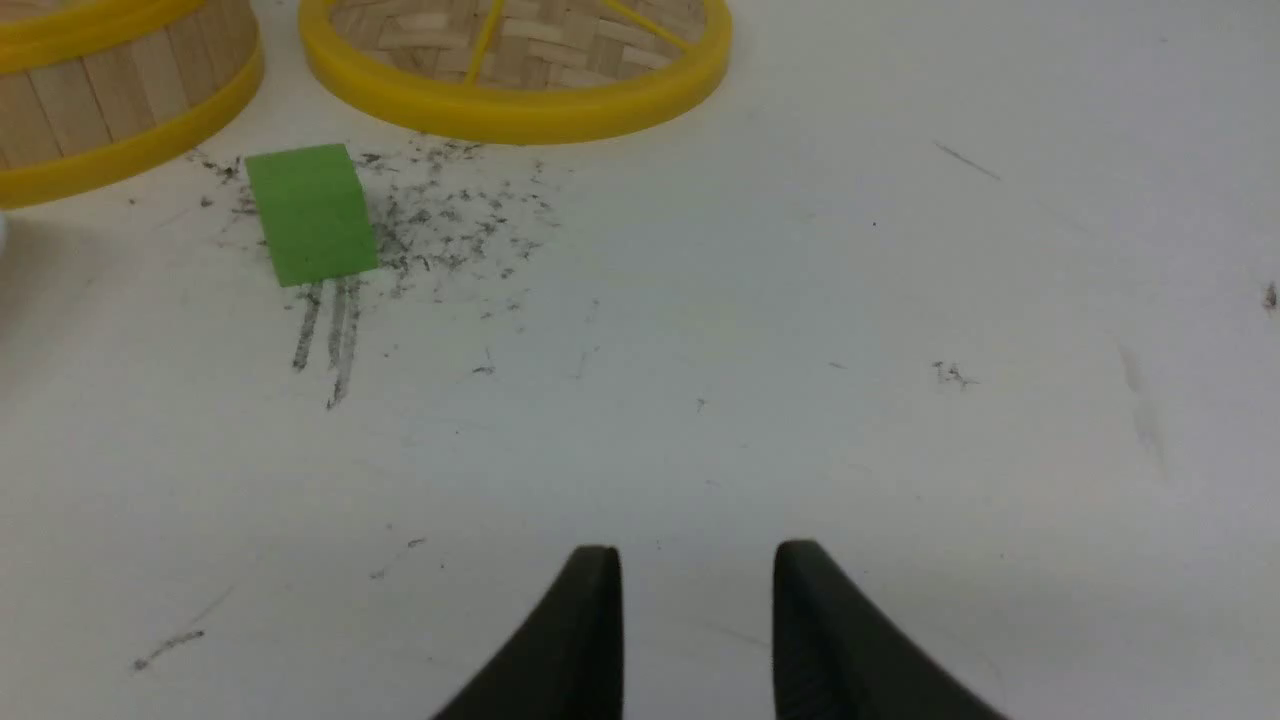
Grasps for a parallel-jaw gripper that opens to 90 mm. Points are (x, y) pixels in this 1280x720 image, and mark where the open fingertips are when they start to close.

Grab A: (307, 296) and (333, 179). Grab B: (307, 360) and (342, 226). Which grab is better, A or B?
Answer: A

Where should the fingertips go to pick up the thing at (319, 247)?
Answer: [[234, 250], [395, 220]]

